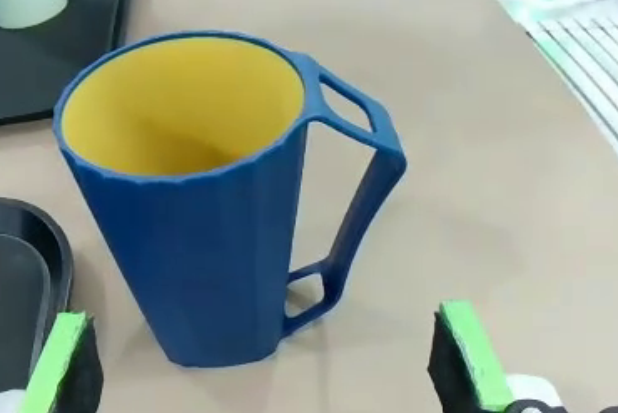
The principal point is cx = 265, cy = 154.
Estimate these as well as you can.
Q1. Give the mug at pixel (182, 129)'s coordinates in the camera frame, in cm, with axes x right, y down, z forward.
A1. [-3.1, -1.0, 22.7]

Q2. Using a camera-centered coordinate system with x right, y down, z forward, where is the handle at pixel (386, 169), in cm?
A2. [3.9, 0.4, 18.9]

